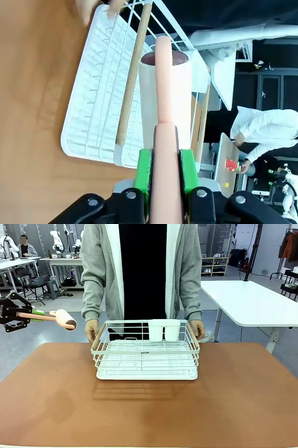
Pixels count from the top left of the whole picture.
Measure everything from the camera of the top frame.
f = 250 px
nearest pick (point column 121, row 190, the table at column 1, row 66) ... point column 121, row 190
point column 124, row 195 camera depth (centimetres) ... 11.0
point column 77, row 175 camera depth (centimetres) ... 46.6
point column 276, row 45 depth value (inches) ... 171.0
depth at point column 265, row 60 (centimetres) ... 443.1
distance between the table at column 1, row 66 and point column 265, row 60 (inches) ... 193.5
